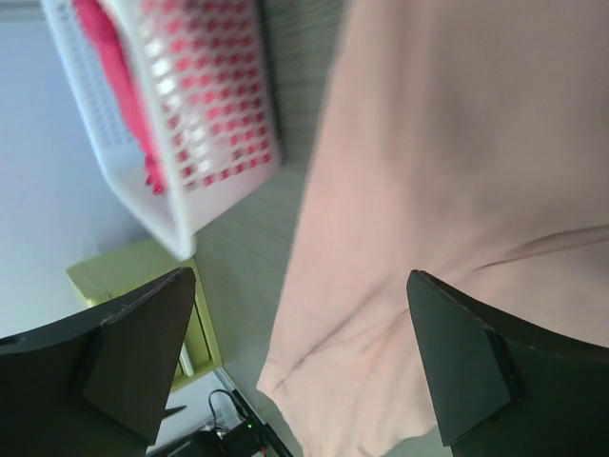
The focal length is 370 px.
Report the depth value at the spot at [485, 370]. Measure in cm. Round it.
8 centimetres.
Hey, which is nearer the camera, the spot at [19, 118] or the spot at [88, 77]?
The spot at [88, 77].
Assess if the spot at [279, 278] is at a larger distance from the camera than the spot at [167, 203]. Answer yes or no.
Yes.
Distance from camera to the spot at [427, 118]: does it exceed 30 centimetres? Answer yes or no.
No.
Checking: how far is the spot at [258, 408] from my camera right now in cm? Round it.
69 centimetres.
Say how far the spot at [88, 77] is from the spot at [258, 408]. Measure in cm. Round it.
60 centimetres.
